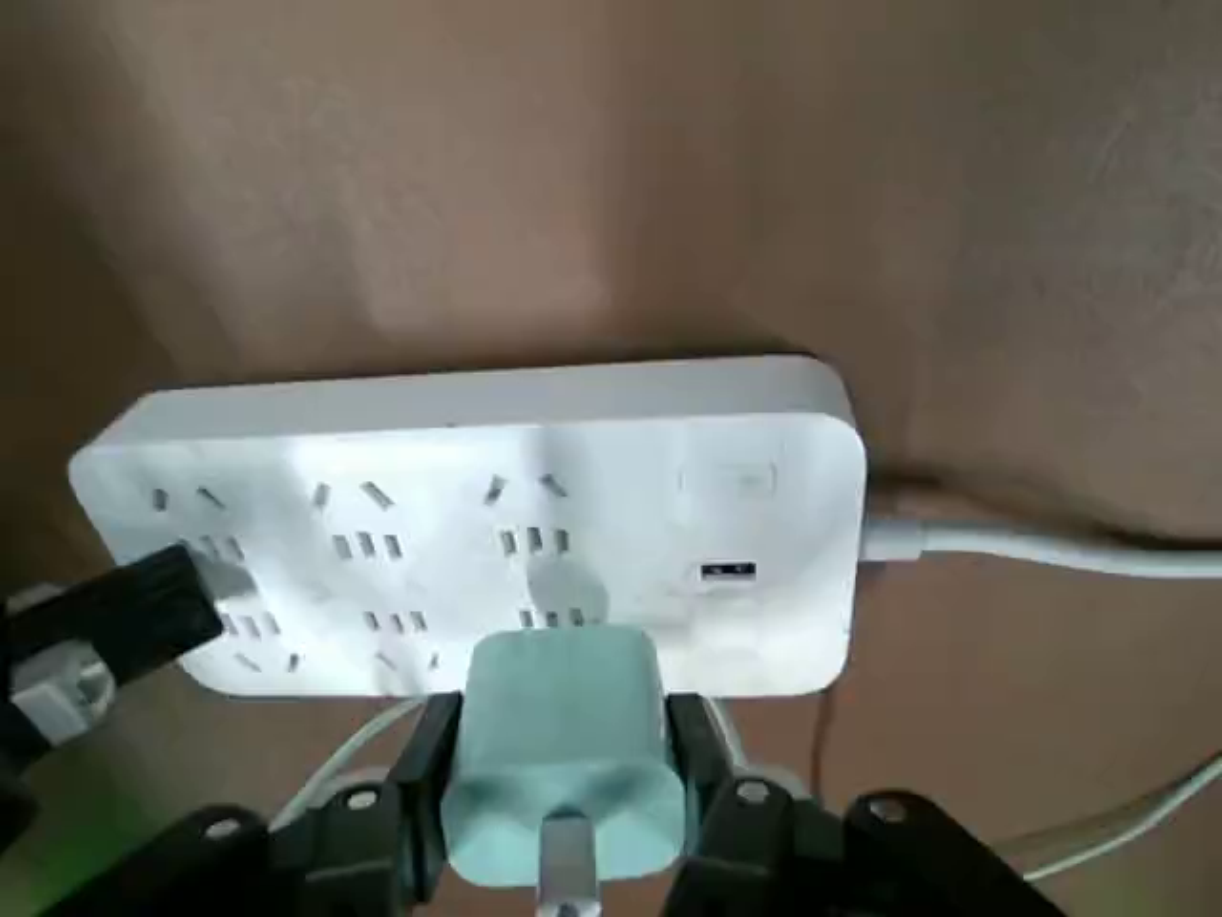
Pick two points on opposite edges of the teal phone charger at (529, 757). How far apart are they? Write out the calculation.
Physical size ≈ 3.8 cm
Edges: (452, 763), (669, 747)
Size in the image = √((669 − 452)² + (763 − 747)²) = 218 px
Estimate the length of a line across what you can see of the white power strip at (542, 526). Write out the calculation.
Physical size ≈ 18.2 cm
Edges: (94, 526), (862, 526)
Size in the image = 862 − 94 = 768 px
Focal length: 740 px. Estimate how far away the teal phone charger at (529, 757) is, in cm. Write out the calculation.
Distance from the camera = focal length × physical size / size in the image = 740 × 3.8 / 218 = 12.9 cm
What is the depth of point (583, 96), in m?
0.144
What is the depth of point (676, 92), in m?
0.142
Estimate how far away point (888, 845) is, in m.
0.094
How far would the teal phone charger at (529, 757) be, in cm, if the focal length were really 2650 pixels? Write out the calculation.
Distance from the camera = focal length × physical size / size in the image = 2650 × 3.8 / 218 = 46.2 cm
